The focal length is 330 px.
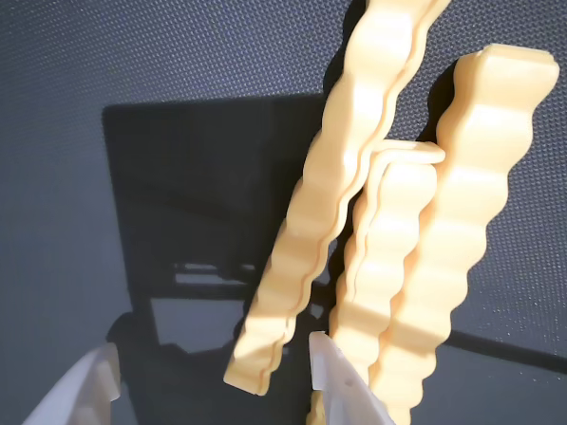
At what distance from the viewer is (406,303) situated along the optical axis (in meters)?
0.063

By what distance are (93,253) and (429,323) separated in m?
0.081

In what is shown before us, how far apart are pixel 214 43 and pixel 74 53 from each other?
3.0 cm

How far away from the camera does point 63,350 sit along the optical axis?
0.324ft

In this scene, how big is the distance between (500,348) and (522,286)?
0.052 ft

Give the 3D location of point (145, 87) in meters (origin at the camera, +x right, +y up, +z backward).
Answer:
(-0.028, 0.025, -0.066)

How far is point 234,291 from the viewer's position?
79 mm

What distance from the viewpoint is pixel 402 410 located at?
0.071m

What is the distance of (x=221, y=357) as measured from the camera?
0.289 feet

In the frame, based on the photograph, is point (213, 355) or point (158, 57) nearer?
point (158, 57)

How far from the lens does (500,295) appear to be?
0.234 feet

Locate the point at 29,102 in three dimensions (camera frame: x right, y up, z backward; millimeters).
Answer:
(-57, 25, -71)

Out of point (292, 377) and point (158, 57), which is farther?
point (292, 377)

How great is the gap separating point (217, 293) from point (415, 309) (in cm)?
4.5

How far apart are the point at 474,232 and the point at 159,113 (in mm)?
63

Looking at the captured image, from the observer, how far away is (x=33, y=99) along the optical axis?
7.1cm

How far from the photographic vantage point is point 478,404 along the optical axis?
0.081 metres

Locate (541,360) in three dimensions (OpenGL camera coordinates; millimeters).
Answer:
(57, -33, -75)

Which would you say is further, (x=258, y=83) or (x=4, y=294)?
(x=4, y=294)

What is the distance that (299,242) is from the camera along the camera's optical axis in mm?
61

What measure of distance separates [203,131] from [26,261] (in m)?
0.068
